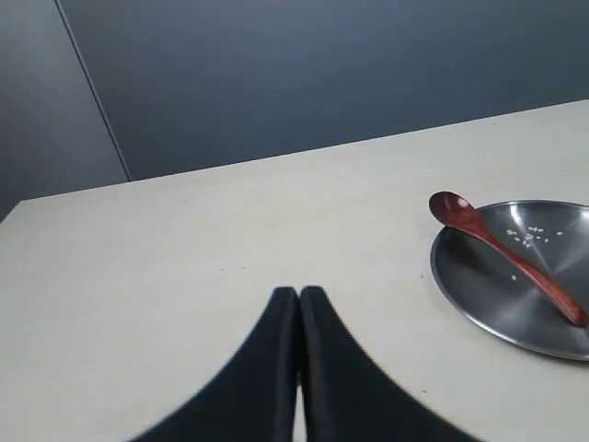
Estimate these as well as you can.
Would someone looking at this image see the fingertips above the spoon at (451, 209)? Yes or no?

No.

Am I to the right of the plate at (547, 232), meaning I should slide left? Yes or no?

No

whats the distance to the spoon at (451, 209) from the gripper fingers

My estimate: 37.3 cm.

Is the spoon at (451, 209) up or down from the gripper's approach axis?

Shift down.

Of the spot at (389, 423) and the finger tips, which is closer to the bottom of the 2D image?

The spot at (389, 423) is nearer the bottom of the 2D image than the finger tips.

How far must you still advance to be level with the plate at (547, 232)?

I'd say 30.4 cm.

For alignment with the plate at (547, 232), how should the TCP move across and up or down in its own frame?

The gripper should go 24.5 cm to the right and 11.3 cm down.

